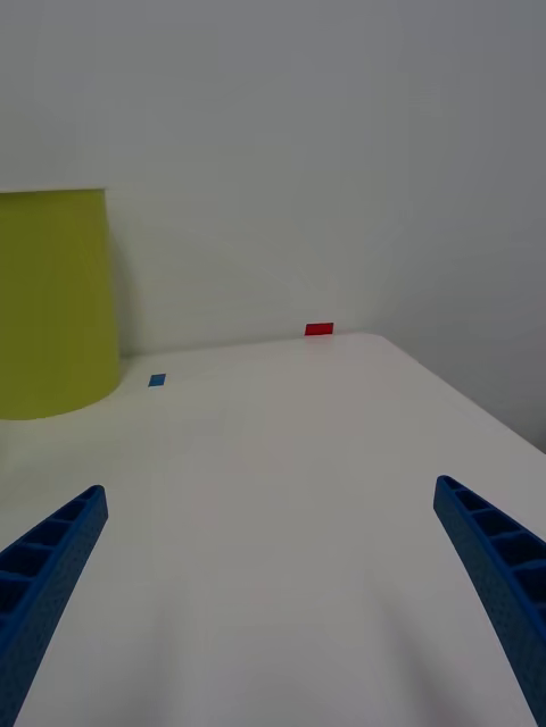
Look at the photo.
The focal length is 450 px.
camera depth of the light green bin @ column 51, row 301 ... 44.3 cm
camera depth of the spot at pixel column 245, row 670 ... 21.4 cm
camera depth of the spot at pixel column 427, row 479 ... 34.7 cm
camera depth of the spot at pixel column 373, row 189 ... 62.4 cm
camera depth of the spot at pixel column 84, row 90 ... 52.0 cm
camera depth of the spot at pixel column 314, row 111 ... 57.1 cm
